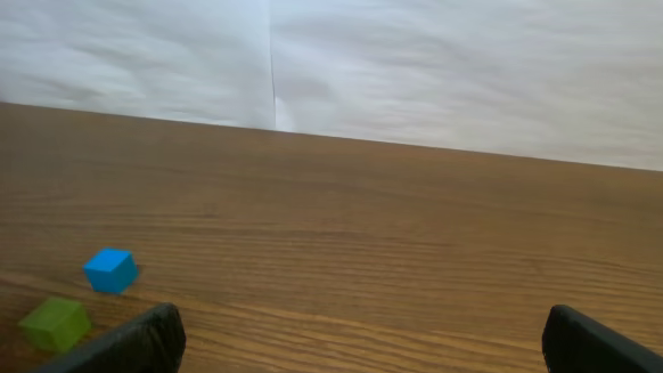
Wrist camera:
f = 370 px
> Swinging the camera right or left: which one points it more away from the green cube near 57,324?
right
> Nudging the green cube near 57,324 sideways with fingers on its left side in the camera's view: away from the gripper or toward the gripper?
toward the gripper
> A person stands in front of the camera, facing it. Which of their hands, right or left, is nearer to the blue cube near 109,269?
right
